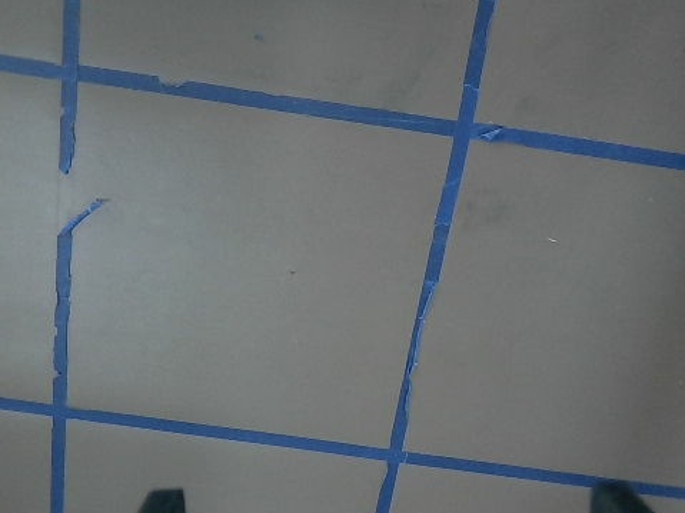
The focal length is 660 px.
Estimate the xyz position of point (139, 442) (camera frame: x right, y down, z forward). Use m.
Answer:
(-0.147, 0.135, 0.477)

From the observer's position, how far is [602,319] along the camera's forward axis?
0.45m

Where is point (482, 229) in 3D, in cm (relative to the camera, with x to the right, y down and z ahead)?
(9.1, -1.8, 43.2)

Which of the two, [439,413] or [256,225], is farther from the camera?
[439,413]

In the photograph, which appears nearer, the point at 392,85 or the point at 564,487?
the point at 392,85

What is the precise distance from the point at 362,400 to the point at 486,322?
103 mm

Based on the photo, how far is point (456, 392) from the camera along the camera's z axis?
1.529 ft

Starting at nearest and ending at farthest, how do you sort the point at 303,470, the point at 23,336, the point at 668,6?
the point at 668,6
the point at 23,336
the point at 303,470

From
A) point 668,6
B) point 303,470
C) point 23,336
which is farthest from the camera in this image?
point 303,470

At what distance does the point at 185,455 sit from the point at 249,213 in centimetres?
18.8

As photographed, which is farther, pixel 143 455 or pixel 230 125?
pixel 143 455

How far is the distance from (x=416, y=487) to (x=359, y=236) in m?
0.20

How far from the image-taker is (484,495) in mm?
491

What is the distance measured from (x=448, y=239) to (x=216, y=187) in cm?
15.3

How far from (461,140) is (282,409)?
0.22 m

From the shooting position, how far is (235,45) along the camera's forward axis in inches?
15.67

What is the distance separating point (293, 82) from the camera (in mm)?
405

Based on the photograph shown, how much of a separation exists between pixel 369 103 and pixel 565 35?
0.402 feet

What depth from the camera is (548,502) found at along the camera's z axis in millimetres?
493

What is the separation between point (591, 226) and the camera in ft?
1.42

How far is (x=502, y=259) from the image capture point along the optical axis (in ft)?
1.44

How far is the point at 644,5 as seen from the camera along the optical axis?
392 millimetres

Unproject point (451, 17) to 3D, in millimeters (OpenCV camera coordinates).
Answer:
(64, -141, 394)
